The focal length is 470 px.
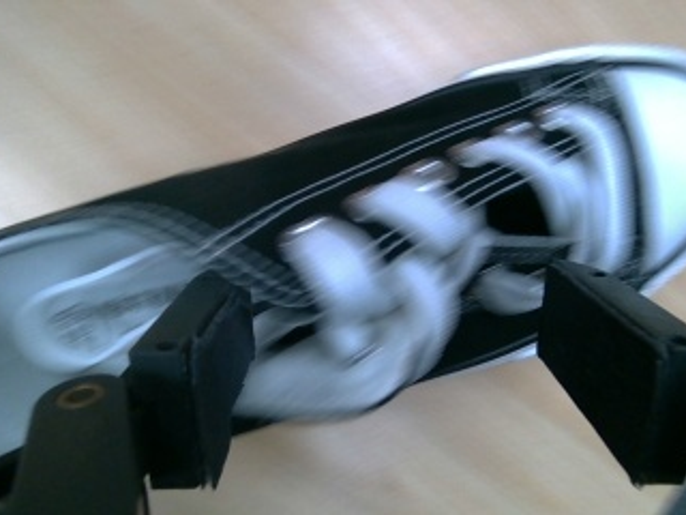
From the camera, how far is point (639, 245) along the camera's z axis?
6.07 inches

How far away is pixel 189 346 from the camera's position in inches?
2.71

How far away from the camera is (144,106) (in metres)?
0.15

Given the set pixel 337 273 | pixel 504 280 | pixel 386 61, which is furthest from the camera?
pixel 386 61

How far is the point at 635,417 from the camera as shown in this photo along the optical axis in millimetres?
71

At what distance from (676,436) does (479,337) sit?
83mm

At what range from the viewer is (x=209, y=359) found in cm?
7.4

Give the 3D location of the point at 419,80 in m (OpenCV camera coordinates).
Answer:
(0.027, -0.063, 0.166)

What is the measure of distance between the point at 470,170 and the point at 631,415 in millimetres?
78

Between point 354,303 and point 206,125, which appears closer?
point 354,303

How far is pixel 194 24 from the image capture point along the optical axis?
0.15m

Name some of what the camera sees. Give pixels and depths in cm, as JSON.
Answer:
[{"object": "blurred sneaker", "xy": [365, 258], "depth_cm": 12.3}]

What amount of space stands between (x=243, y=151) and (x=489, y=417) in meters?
0.13

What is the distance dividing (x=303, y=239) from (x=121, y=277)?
0.148ft

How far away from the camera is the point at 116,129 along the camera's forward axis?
0.15 m

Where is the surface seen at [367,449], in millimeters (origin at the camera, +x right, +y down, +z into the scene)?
(9, 69, 166)

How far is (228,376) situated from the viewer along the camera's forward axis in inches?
3.26

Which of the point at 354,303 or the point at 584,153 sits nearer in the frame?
the point at 354,303
